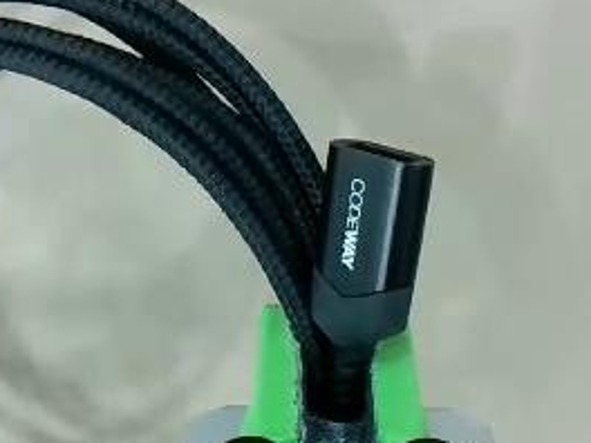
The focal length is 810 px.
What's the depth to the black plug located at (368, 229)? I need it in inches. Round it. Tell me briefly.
The distance from the camera to the black plug located at (368, 229) is 5 in.
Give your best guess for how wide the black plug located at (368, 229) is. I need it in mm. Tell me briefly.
The width across the black plug located at (368, 229) works out to 16 mm.
